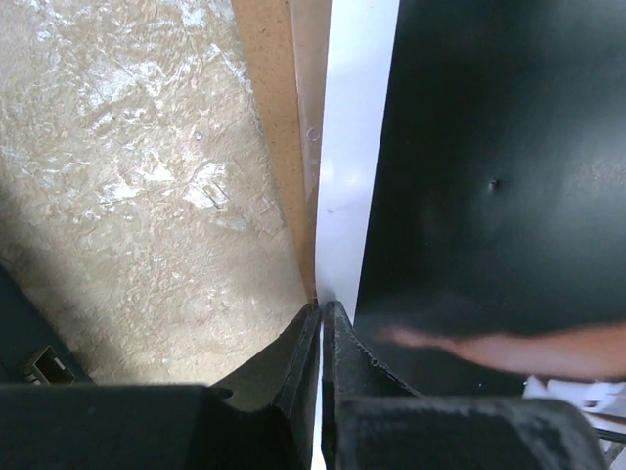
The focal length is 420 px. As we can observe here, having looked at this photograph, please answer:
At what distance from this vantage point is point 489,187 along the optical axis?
0.125 metres

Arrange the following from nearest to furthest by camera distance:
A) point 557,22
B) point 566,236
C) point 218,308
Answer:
point 557,22
point 566,236
point 218,308

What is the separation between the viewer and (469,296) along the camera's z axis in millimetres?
140

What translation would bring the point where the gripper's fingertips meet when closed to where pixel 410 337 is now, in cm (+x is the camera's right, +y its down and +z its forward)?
(3.2, 1.1, 0.2)

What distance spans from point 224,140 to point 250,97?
1.5cm

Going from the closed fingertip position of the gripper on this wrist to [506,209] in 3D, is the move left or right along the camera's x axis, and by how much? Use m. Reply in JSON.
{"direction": "right", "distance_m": 0.056}

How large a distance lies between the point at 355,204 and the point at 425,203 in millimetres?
22

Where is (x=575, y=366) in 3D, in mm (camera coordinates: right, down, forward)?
(95, 48, 144)

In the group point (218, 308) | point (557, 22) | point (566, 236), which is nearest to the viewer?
point (557, 22)

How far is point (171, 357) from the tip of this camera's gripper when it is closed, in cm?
6.0

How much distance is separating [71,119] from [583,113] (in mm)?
146

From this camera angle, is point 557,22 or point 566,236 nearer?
point 557,22

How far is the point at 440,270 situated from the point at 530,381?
0.195 ft

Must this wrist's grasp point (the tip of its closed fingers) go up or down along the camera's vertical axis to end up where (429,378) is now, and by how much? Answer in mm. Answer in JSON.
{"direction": "down", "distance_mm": 28}

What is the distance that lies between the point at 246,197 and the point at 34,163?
62 millimetres

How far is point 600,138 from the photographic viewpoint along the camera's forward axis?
0.375ft

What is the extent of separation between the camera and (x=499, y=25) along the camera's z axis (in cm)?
10.7

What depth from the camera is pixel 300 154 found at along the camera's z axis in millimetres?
129

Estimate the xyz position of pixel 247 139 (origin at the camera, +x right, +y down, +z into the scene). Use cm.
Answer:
(-1.9, -2.9, 13.0)

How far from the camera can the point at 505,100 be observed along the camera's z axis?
0.375ft

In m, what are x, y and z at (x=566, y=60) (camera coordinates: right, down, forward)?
(0.069, -0.047, 0.108)

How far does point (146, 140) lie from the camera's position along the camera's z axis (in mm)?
129

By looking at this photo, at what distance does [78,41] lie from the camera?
0.119 metres

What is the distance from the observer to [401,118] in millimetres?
120

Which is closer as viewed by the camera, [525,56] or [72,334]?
[525,56]

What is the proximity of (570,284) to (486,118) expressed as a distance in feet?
0.207

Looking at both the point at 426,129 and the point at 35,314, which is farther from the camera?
the point at 35,314
